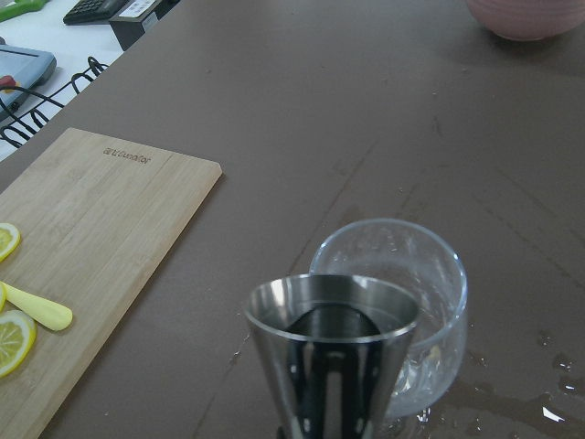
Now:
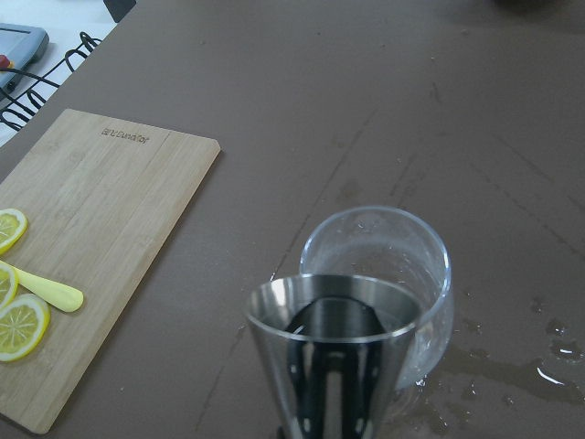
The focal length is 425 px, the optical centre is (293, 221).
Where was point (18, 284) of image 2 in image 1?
[5, 300]
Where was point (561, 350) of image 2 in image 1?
[567, 386]
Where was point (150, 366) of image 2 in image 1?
[138, 391]
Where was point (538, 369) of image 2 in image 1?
[546, 405]
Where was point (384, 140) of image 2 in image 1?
[386, 169]
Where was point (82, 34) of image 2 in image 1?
[90, 58]
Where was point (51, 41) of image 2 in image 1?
[58, 65]
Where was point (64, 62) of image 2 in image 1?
[70, 85]
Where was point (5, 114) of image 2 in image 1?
[6, 132]
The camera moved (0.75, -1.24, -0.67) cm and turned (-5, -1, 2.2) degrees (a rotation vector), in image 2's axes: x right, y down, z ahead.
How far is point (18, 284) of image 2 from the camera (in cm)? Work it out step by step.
Same point in image 1: (5, 300)
Lens distortion: small
Corrected for the turn = (5, 300) rotated by (5, 1, -2.2) degrees = (22, 272)
Disparity in y = 272 - 284 = -12 px
Pixels from centre = 272 - 221 = 51 px
Depth = (focal length × move down - pixels from centre × move ahead) / disparity = (425 × (-1.24) - 51 × (-0.67)) / (-12) = (-527 - (-34.17)) / (-12) = -492.83 / (-12) = 41.1 cm
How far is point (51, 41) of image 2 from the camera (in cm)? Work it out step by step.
Same point in image 1: (58, 65)
Lens distortion: small
Corrected for the turn = (58, 65) rotated by (5, 1, -2.2) degrees = (53, 33)
Disparity in y = 33 - 41 = -8 px, too small to triangulate
Estimated depth ≈ 88.8 cm
